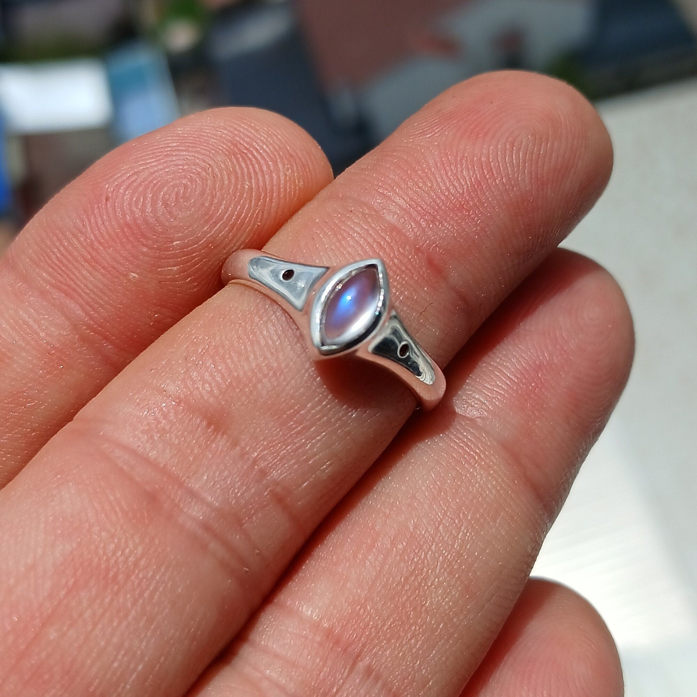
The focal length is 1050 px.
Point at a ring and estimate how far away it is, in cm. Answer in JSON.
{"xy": [343, 314], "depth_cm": 8.7}
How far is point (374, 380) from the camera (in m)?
0.09
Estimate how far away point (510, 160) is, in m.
0.09
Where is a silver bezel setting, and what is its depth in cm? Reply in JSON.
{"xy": [328, 293], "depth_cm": 8.7}
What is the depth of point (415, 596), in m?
0.09
